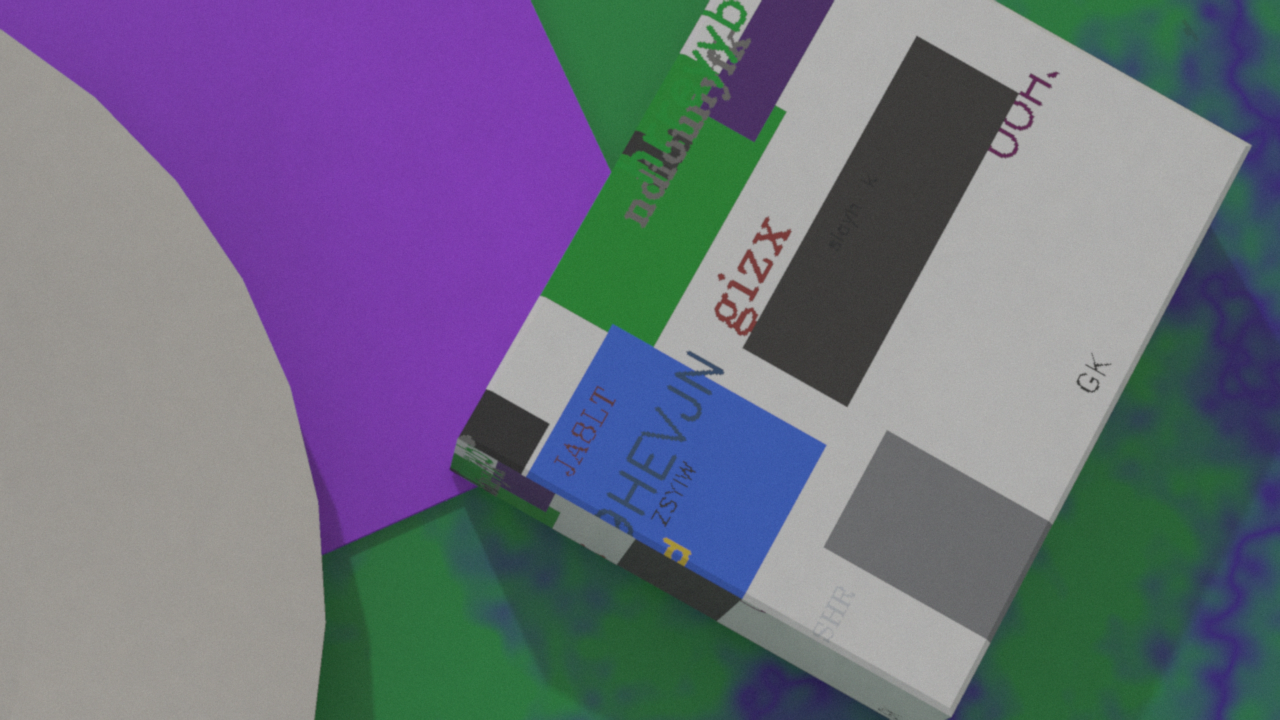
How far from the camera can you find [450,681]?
0.439m

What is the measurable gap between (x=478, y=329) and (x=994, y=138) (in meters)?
0.078

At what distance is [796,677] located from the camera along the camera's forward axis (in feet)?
1.455

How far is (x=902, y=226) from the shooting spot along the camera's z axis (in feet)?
1.399

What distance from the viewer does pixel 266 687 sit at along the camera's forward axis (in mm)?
421

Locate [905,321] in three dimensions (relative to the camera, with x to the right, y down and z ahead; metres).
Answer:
(0.036, -0.005, 0.424)

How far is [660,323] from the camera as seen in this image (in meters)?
0.420

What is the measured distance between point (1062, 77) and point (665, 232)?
60 millimetres

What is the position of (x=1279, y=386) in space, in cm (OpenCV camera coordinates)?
(9.3, 0.4, 45.9)

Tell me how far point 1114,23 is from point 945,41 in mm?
46

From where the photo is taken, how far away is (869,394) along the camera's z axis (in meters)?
0.421

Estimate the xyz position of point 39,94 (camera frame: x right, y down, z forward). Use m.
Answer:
(-0.082, -0.036, 0.432)

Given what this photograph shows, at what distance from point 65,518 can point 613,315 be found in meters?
0.080

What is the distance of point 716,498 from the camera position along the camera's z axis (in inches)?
16.40

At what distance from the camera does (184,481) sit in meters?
0.427

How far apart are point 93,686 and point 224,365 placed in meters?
0.047

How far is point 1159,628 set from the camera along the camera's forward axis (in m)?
0.450
